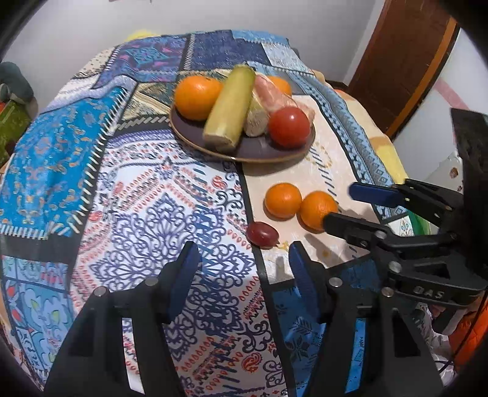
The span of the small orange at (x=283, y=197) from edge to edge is 3.2 cm.
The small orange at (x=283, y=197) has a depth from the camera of 16.0 cm.
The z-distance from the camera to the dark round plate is 21.0 cm.
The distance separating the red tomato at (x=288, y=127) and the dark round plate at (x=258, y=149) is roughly 4.4 cm.
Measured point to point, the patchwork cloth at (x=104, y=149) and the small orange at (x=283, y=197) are 21.9 cm apart.
